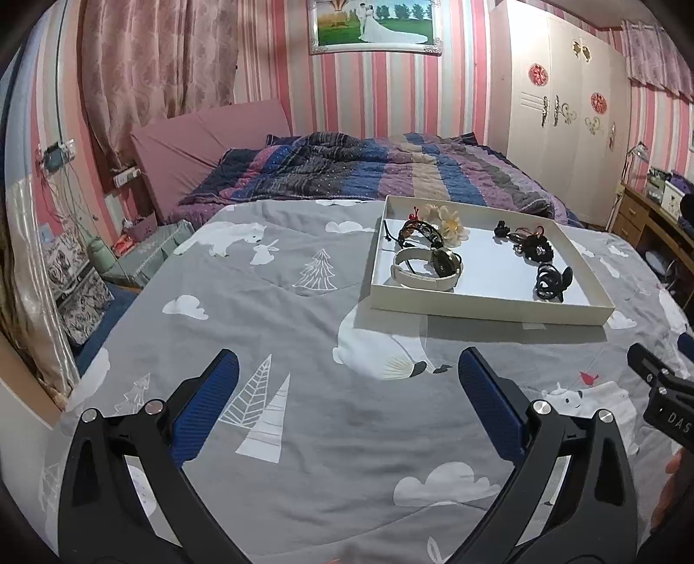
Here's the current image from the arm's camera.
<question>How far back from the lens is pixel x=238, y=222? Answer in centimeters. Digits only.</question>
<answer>45.7</answer>
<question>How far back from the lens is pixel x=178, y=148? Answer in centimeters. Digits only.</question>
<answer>122.8</answer>
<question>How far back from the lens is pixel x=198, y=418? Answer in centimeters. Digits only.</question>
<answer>7.0</answer>
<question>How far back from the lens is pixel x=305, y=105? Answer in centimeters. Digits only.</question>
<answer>247.5</answer>
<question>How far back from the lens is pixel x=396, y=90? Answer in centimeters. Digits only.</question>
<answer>222.8</answer>
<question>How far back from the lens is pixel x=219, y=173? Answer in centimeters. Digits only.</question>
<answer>143.6</answer>
